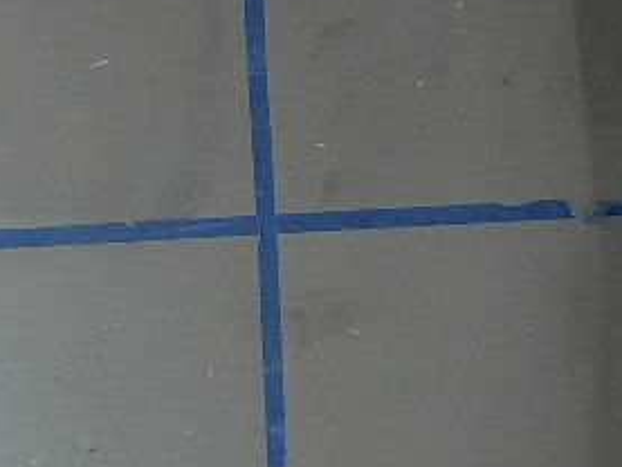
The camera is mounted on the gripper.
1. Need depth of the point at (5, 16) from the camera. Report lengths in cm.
51 cm.
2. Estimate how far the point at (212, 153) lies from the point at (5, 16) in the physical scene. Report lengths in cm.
12 cm.
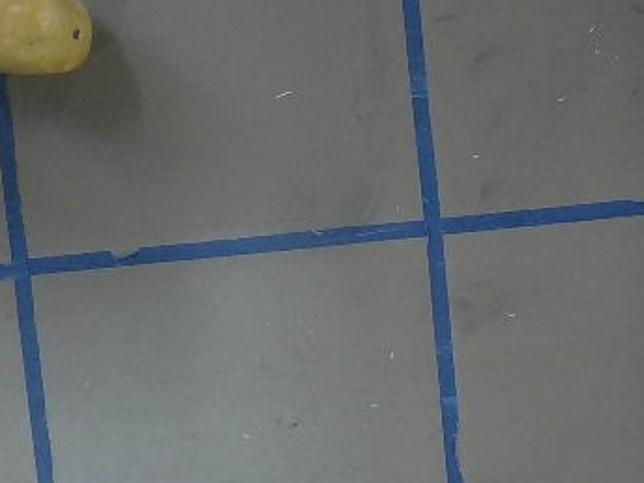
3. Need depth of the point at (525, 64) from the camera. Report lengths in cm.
50 cm.
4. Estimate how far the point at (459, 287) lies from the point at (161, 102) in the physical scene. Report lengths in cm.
20 cm.
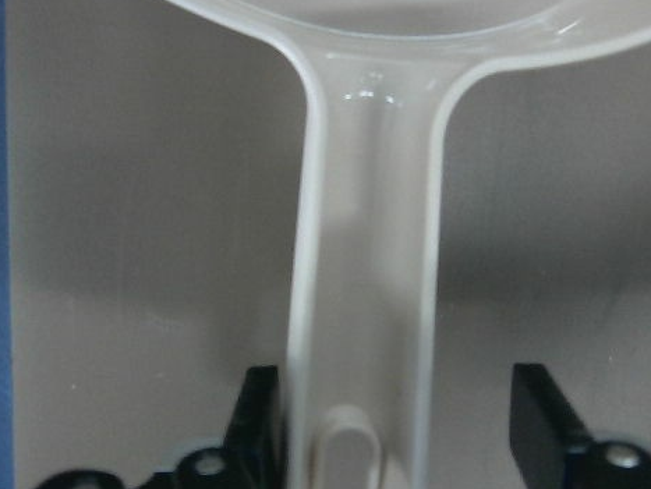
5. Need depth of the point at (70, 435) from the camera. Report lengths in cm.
22 cm.
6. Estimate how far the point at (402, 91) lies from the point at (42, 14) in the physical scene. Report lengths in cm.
12 cm.
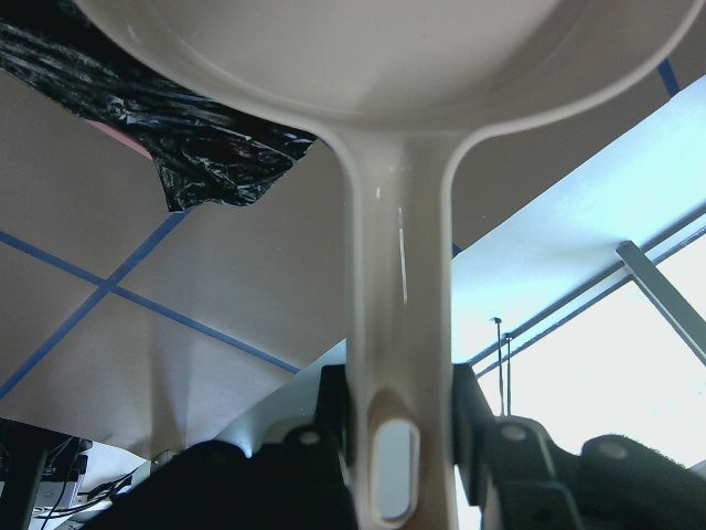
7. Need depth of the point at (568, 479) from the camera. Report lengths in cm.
9 cm.
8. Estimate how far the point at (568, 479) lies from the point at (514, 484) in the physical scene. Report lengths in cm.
1 cm.
